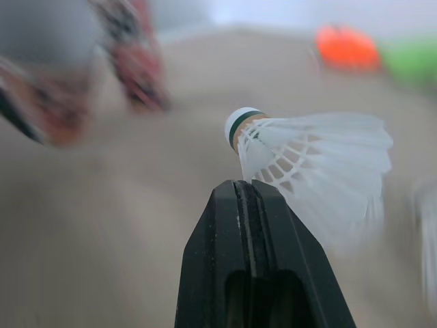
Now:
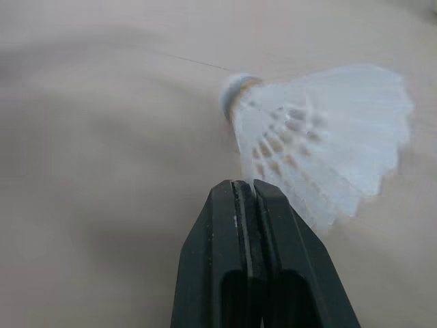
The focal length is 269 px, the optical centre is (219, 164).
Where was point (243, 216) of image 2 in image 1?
on the gripper
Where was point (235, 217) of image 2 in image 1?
on the gripper
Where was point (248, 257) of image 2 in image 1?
on the gripper
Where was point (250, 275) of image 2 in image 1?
on the gripper
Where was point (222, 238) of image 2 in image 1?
on the gripper
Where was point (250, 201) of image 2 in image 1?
on the gripper
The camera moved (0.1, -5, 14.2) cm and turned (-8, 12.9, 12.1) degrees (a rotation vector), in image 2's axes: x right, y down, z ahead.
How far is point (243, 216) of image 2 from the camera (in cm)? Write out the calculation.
In image 1: it moves with the camera, so can't triangulate
Estimated depth ≈ 7.0 cm
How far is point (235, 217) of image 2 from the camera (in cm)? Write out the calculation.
In image 1: it moves with the camera, so can't triangulate
Estimated depth ≈ 6.8 cm
